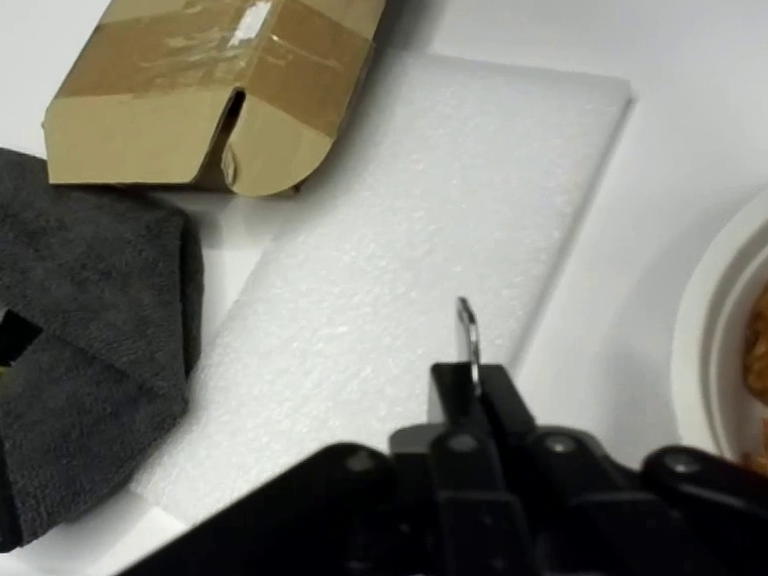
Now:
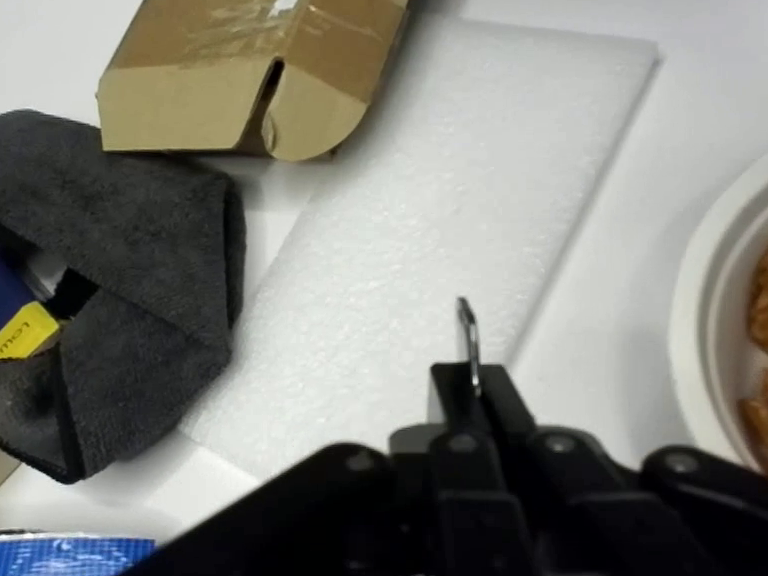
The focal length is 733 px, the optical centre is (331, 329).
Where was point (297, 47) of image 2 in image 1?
[259, 77]
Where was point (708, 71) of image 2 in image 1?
[683, 111]
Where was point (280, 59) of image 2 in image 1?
[241, 90]
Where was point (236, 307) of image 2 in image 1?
[193, 353]
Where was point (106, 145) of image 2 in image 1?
[53, 177]
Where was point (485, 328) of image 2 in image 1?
hidden
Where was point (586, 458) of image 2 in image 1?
on the gripper
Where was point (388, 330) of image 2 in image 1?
[359, 378]
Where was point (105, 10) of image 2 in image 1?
[55, 39]
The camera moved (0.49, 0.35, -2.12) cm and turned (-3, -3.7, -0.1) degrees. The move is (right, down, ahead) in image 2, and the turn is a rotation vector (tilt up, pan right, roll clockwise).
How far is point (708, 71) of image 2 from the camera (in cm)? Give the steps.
In image 1: (683, 111)
Lens distortion: small
Without the rotation = (683, 111) rotated by (3, 3.7, 0.1) degrees = (751, 61)
Parallax in x = 751 − 708 = 43 px
Pixels from centre = 751 − 331 = 420 px
Depth = (focal length × move right − pixels from centre × move ahead) / parallax = (733 × 0.49 − 420 × (-2.12)) / 43 = (359.17 − (-890.4)) / 43 = 1249.57 / 43 = 29.1 cm
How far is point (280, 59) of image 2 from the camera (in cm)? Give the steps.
In image 1: (241, 90)
Lens distortion: small
Without the rotation = (241, 90) rotated by (3, 3.7, 0.1) degrees = (288, 48)
Parallax in y = 48 − 59 = -11 px
Pixels from centre = 48 − 329 = -281 px
Depth = (focal length × move down − pixels from centre × move ahead) / parallax = (733 × 0.35 − (-281) × (-2.12)) / (-11) = (256.55 − 595.72) / (-11) = -339.17 / (-11) = 30.8 cm
